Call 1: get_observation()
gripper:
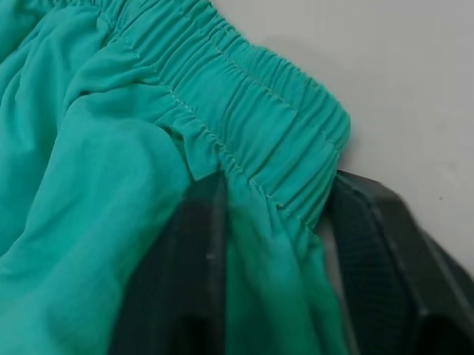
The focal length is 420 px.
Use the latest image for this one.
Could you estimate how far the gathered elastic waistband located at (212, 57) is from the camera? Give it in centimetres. 11.1 centimeters
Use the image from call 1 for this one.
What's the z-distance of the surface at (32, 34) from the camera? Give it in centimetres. 13.2 centimeters
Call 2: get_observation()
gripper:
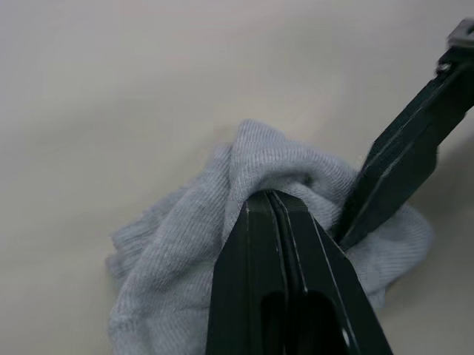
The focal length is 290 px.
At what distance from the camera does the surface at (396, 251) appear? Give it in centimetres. 10.2 centimeters
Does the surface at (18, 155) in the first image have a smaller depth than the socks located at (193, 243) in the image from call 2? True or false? false
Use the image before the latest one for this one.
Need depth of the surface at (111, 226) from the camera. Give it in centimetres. 9.0 centimeters
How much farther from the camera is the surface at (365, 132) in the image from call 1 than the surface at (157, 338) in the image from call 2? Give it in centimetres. 2.2 centimeters
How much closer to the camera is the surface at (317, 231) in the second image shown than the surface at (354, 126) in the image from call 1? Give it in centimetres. 3.3 centimeters
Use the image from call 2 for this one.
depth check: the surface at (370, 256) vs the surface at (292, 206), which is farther the surface at (370, 256)
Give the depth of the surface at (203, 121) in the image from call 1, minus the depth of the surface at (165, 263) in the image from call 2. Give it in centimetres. 2.3 centimeters
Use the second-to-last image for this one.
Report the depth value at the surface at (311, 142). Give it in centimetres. 9.5 centimeters
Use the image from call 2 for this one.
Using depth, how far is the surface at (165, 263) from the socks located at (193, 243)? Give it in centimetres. 1.0 centimeters
